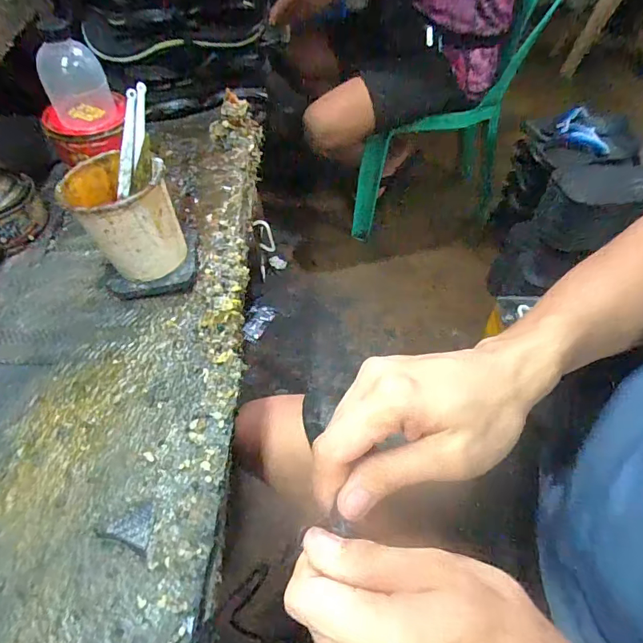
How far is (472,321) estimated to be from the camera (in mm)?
1223

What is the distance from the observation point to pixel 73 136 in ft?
1.66

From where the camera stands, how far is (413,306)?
1277 millimetres

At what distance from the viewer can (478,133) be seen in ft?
4.16

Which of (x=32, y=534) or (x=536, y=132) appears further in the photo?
(x=536, y=132)

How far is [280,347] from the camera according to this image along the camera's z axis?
3.819 feet

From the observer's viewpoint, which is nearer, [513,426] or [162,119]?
[513,426]

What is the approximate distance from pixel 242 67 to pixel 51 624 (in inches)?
31.06

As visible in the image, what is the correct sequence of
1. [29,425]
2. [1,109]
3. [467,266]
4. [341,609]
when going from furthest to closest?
[467,266]
[1,109]
[29,425]
[341,609]

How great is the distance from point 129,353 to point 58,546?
0.17 meters

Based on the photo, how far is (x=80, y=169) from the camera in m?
0.42

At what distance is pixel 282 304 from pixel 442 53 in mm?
755

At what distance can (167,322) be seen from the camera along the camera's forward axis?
44.0cm

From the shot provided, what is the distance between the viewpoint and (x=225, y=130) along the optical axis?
593 millimetres

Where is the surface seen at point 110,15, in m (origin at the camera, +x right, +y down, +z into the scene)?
(-0.292, -0.423, 0.596)

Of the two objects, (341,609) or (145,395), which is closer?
(341,609)

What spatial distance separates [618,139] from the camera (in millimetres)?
1078

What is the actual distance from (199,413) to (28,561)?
159mm

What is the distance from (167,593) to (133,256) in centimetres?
29.0

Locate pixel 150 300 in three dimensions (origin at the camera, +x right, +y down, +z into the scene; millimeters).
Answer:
(-179, -22, 452)

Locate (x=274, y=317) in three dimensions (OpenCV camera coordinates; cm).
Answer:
(-13.2, -1.0, 120.7)

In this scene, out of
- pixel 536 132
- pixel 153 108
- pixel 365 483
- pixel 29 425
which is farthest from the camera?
pixel 536 132

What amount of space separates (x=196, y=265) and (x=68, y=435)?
203 millimetres
